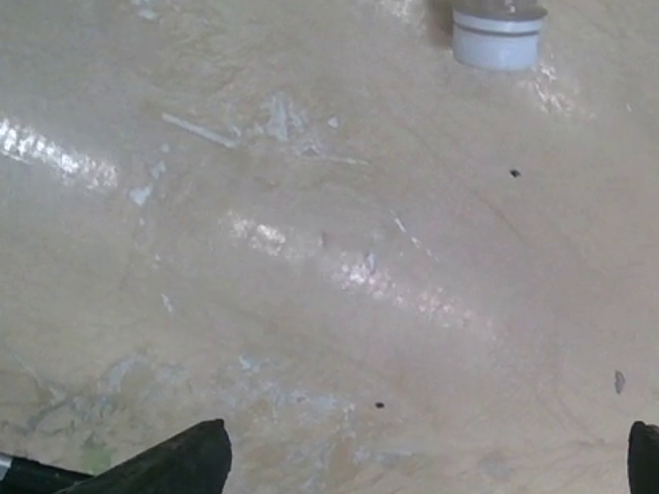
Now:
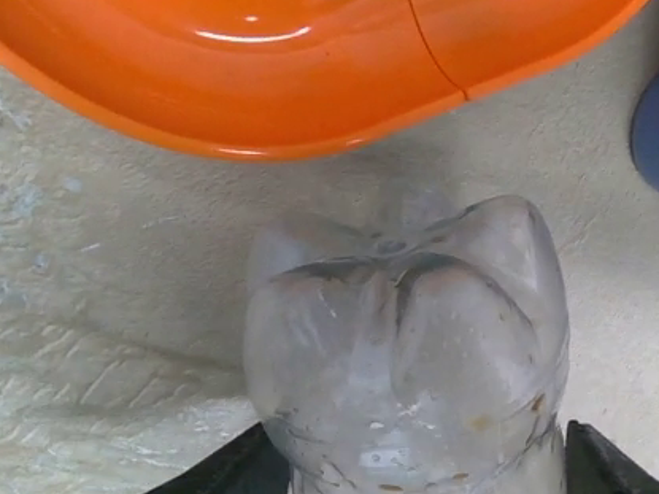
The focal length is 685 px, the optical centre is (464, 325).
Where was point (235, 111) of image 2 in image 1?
out of view
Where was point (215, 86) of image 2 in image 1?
out of view
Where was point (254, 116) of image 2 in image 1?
out of view
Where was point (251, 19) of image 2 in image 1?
out of view
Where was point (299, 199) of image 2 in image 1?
out of view
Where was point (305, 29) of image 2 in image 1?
out of view
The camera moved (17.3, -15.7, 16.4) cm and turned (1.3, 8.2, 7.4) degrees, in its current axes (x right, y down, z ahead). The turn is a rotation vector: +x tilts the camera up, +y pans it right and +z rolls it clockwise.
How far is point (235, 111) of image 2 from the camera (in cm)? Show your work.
Match in image 1: out of view, so can't triangulate
Depth ~ 9.8 cm
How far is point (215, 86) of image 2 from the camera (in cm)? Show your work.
Match in image 1: out of view, so can't triangulate
Depth ~ 9.7 cm
